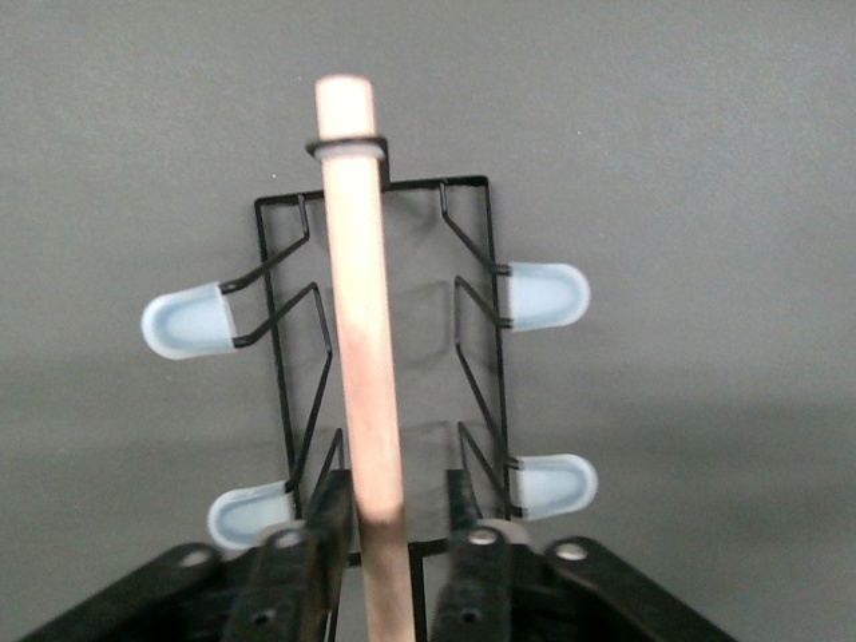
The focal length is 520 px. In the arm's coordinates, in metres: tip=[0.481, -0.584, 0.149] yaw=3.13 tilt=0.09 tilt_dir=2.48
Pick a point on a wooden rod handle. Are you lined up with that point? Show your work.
Wooden rod handle: at (343, 96)
Going straight down, the gripper lands at: (399, 522)
Gap right in the image ≈ -0.010 m
Gap up in the image ≈ 0.123 m
Image right, in the arm's axes = (cos(yaw), sin(yaw)) = (cos(3.13), sin(3.13)) = (-1.000, 0.012)
Image up, in the arm's axes = (-sin(yaw), cos(yaw)) = (-0.012, -1.000)
Move = gap right · image right + gap up · image up = -0.010 · (-1.000, 0.012) + 0.123 · (-0.012, -1.000) = (0.009, -0.123) m
New position = tip + move = (0.481, -0.584) + (0.009, -0.123) = (0.490, -0.707) m
Distance to move = √(0.009² + (-0.123)²) = 0.123 m
Lined up (within 0.02 m)? 0.123 ≥ 0.02, so no
